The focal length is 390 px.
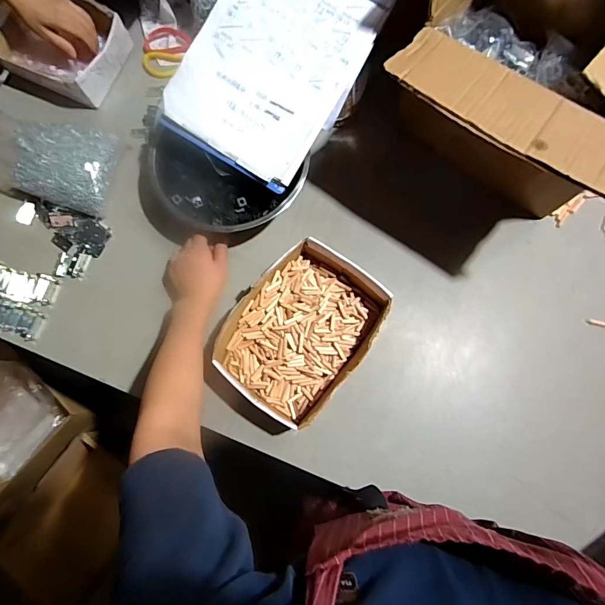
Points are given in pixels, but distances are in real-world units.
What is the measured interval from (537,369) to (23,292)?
836 mm

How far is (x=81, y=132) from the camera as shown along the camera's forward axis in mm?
625

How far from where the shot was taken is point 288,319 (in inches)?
23.42

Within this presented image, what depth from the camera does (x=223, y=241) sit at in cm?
63.6

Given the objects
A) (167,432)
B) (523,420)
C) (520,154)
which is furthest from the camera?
(523,420)

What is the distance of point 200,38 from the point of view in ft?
1.824

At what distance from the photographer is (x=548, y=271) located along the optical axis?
657mm

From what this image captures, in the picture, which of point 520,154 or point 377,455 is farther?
point 377,455

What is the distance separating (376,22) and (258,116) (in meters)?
0.191

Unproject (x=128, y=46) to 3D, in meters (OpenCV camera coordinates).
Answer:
(-0.319, -0.460, 0.708)

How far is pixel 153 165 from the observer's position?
24.10 inches

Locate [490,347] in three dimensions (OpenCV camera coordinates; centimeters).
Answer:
(28.7, 7.2, 63.1)

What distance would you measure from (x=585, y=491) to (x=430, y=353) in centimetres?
29.1

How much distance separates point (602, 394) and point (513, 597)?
1.583ft

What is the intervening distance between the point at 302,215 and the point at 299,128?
0.145 meters

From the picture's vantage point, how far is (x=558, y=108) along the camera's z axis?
48.6cm

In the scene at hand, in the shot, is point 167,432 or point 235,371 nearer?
point 167,432

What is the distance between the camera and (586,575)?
27.0cm

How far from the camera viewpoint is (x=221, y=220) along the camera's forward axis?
2.003ft

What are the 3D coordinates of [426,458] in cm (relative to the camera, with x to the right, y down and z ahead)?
(18.3, 23.9, 59.8)

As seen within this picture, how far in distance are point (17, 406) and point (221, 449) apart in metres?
0.654

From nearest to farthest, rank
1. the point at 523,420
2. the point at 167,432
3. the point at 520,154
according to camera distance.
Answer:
the point at 167,432
the point at 520,154
the point at 523,420
